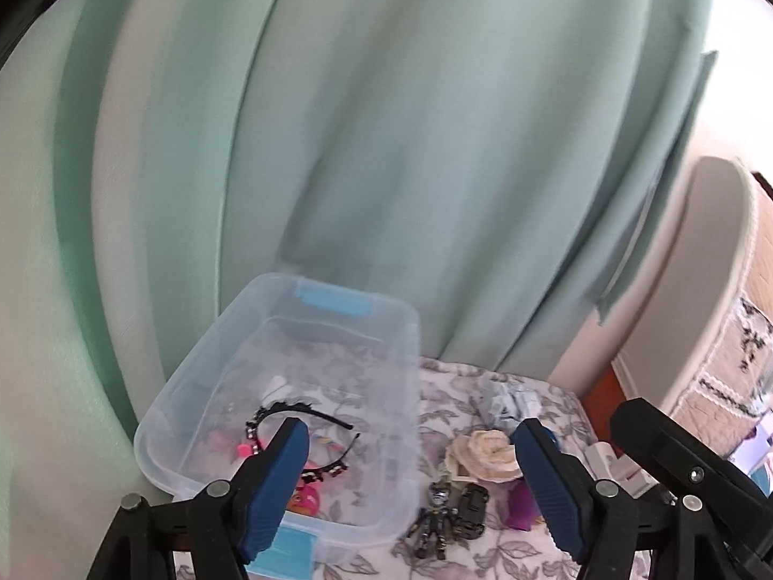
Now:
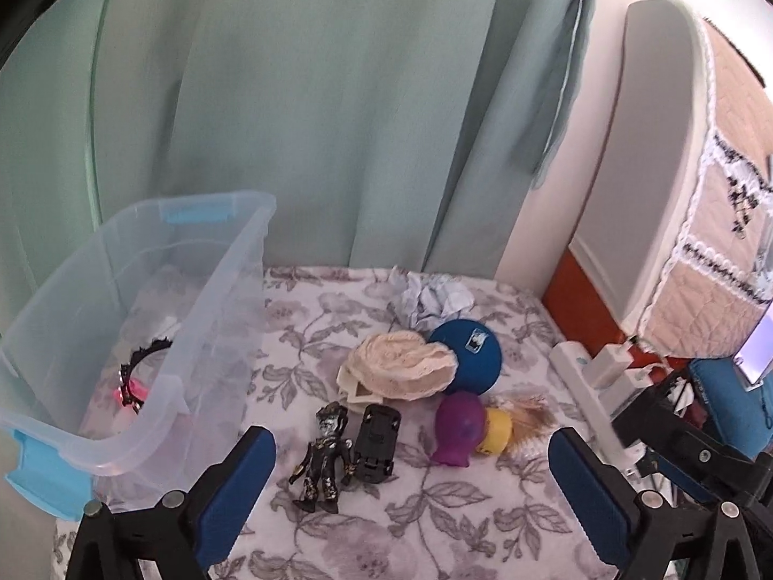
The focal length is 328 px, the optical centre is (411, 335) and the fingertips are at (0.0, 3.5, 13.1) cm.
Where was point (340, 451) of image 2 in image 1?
[448, 516]
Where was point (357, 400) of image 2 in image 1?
[458, 479]
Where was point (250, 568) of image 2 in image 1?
out of view
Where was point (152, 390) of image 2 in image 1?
[394, 490]
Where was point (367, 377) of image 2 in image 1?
[471, 464]
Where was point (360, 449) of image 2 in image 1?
[462, 515]
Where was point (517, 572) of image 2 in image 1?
out of view
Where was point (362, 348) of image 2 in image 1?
[471, 442]
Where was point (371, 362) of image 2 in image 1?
[479, 455]
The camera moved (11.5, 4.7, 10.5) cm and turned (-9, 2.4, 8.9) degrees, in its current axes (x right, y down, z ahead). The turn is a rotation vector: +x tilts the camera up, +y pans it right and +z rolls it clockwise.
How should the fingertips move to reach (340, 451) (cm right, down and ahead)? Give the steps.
Same point in image 1: (448, 516)
Lens distortion: too large to triangulate
Depth ≈ 26.0 cm
Right of the camera ≈ -6.0 cm
Down from the camera ≈ 9.8 cm
From the fingertips = (right, down, depth) − fingertips = (-6.0, 9.8, 26.0) − (0.0, 3.5, 13.1) = (-6.0, 6.3, 12.9) cm
Would the fingertips close on that exact spot? no
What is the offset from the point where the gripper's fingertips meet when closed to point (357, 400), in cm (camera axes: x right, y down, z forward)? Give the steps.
Same point in image 1: (458, 479)
Lens distortion: too large to triangulate
Depth ≈ 30.0 cm
Right of the camera ≈ -5.1 cm
Down from the camera ≈ 6.1 cm
From the fingertips = (right, down, depth) − fingertips = (-5.1, 6.1, 30.0) − (0.0, 3.5, 13.1) = (-5.1, 2.6, 16.9) cm
Would the fingertips close on that exact spot? no
